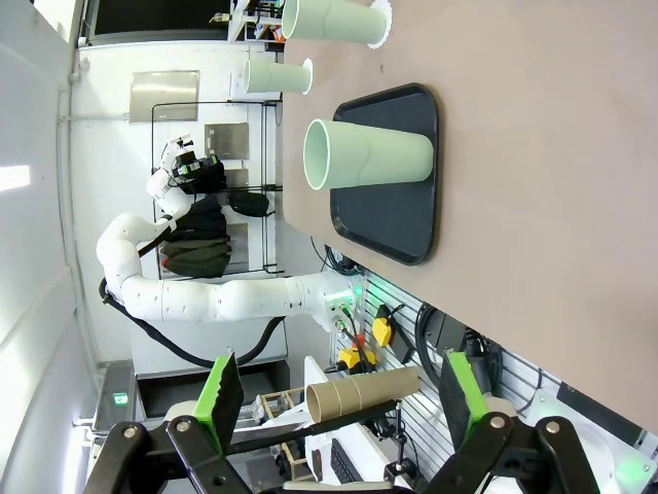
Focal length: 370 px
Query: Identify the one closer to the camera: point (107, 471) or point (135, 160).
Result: Point (107, 471)
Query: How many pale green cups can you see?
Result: I can see three pale green cups.
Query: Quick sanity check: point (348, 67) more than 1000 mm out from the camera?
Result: No
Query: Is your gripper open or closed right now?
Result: It is open.
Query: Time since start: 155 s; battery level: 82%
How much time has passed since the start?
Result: 155 seconds
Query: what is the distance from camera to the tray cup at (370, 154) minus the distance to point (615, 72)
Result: 206 mm
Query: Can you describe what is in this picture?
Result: A sideways view of a workspace shows pale green cups and a black tray on a tan table, with a white robot arm and jackets hanging on a rack in the background.
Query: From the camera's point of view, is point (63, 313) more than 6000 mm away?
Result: No
